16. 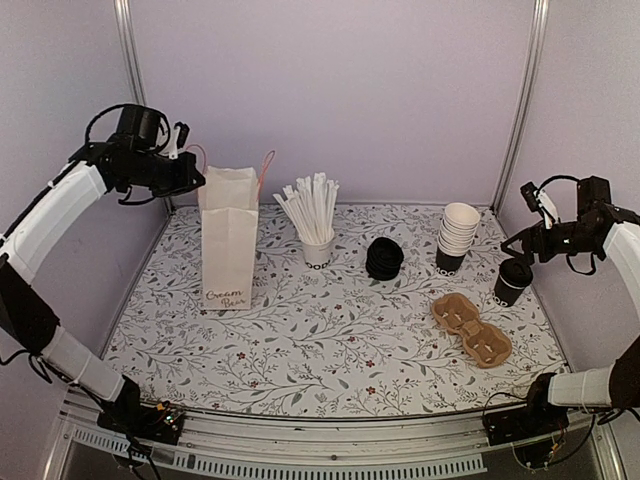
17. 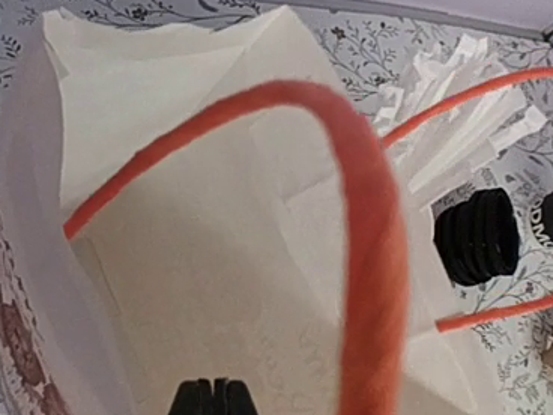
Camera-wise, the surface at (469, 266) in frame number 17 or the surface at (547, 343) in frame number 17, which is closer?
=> the surface at (469, 266) in frame number 17
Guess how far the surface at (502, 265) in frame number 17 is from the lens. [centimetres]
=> 47.9 cm
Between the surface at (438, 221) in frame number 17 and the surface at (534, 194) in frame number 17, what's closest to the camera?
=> the surface at (438, 221) in frame number 17
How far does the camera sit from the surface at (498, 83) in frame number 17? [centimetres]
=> 29.1 cm
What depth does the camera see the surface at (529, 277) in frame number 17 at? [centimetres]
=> 60.1 cm
